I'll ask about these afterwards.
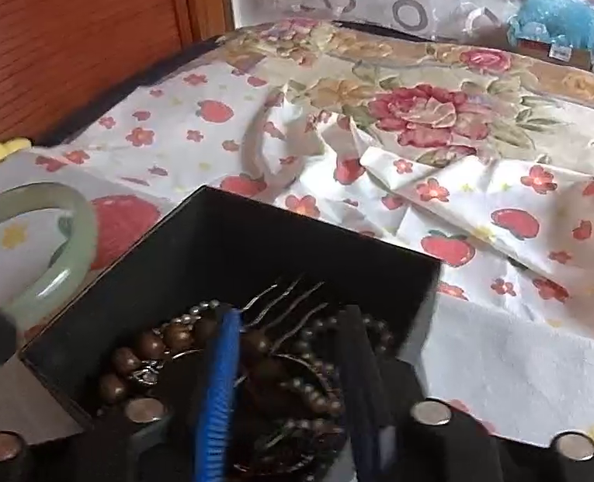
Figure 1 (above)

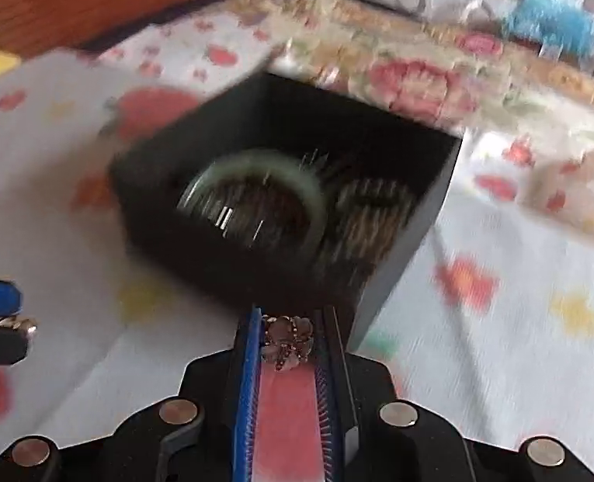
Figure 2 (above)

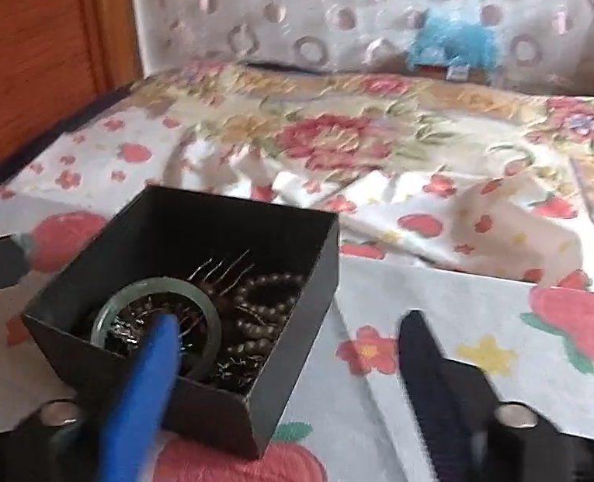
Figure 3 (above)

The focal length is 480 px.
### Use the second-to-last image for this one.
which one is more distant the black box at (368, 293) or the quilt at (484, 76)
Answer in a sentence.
The farther one is the quilt.

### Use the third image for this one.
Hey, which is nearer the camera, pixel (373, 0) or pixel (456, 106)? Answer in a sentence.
Pixel (456, 106) sits closer.

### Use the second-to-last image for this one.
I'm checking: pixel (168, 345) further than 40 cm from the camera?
no

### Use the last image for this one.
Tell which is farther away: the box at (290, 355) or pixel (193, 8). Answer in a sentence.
Pixel (193, 8) is further away.

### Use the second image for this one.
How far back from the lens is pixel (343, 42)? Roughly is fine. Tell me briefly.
Estimated at 115 cm.

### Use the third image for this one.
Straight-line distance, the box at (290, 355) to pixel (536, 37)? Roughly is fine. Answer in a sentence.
They're about 195 cm apart.

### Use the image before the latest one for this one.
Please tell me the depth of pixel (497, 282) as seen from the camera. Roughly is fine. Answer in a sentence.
I'd say 24 cm.

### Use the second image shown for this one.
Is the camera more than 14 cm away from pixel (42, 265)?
yes

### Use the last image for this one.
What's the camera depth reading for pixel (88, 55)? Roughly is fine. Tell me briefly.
121 cm.

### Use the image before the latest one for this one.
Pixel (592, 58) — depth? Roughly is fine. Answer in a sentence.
That's 157 cm.

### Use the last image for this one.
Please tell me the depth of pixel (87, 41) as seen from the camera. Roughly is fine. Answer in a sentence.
That's 119 cm.

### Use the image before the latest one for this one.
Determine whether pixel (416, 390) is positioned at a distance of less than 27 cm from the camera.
yes

